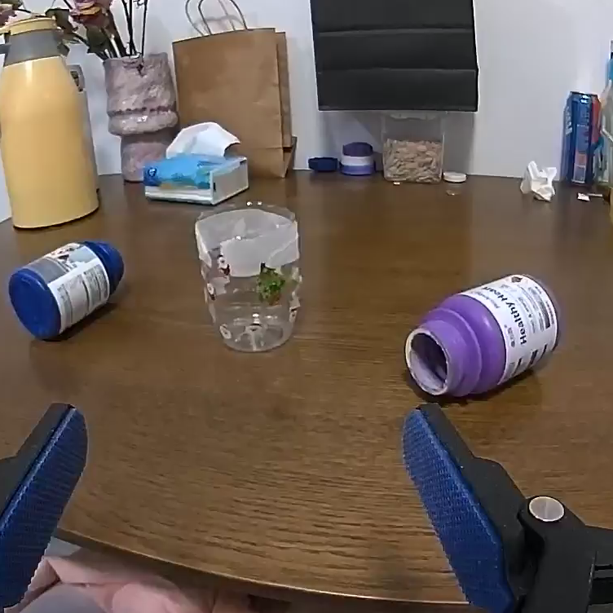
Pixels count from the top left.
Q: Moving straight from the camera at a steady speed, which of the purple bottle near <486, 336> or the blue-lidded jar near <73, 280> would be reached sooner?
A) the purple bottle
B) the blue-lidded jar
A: A
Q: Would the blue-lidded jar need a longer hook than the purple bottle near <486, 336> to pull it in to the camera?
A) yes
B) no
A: A
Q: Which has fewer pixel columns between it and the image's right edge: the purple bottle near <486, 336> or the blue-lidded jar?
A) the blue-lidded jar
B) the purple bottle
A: B
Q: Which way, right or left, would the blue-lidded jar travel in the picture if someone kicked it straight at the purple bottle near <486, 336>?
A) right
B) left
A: A
